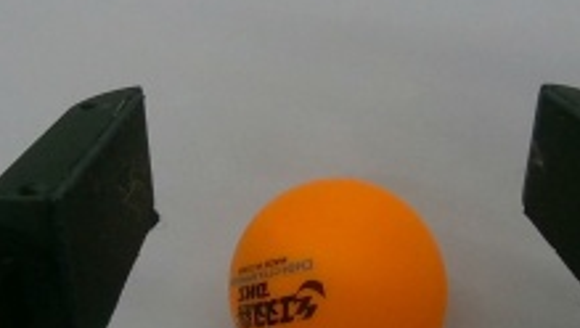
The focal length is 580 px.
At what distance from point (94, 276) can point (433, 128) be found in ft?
0.31

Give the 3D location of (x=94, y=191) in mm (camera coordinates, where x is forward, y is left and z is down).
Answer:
(80, 27, 4)

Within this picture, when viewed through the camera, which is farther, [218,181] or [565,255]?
[218,181]

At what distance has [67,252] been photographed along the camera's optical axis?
0.239 ft

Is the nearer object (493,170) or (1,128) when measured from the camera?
(493,170)

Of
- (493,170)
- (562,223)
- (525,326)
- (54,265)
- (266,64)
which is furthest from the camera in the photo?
(266,64)

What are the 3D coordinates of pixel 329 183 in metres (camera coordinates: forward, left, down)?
(0.104, -0.007, 0.003)

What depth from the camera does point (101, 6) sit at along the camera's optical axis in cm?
19.1

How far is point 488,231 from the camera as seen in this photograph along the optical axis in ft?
0.42

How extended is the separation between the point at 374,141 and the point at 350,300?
6.2 centimetres

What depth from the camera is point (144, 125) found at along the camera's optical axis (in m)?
0.10

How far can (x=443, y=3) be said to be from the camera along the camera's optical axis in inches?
6.66

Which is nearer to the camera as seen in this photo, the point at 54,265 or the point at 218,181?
the point at 54,265

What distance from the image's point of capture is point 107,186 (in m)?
0.08

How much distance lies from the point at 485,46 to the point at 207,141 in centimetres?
8.1

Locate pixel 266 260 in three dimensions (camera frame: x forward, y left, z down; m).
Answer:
(0.096, 0.004, 0.016)

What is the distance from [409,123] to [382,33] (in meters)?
0.03

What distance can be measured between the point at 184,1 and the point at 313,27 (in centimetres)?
4.6

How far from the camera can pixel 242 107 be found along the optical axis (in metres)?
0.16

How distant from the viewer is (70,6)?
0.19 m

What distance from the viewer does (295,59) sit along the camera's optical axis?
0.542 ft

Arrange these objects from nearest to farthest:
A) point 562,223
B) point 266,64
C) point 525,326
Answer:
point 562,223 → point 525,326 → point 266,64

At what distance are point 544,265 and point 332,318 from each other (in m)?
0.06
